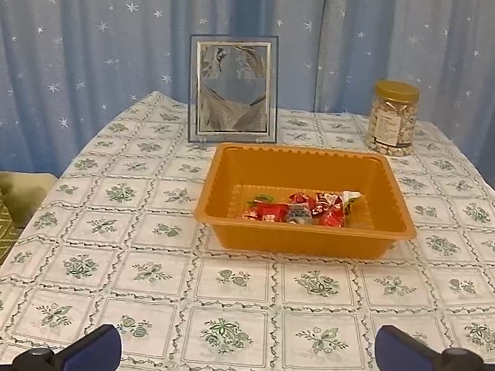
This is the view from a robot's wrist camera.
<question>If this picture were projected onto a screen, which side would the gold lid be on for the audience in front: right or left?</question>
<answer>right</answer>
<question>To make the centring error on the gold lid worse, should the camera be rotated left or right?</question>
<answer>left</answer>
